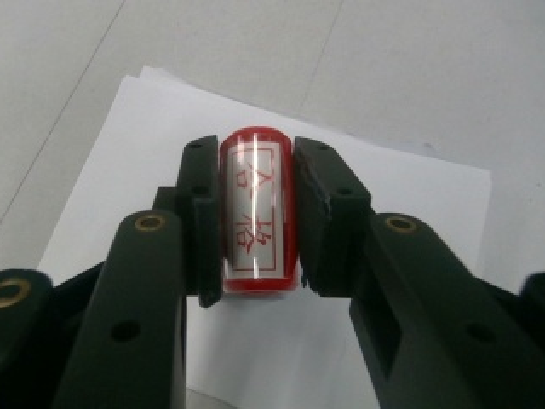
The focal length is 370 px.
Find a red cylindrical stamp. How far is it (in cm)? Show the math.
Location: (256, 149)
Endpoints: (254, 126), (262, 292)
Apparent size = sqrt((262 - 254)**2 + (292 - 126)**2) = 166 px
Physical size ~ 4.8 cm
Depth = focal length * physical size / apparent size = 370 * 4.8 / 166 = 10.7 cm
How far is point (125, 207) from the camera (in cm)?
14.1
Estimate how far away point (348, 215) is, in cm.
8.3
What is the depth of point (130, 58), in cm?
15.7
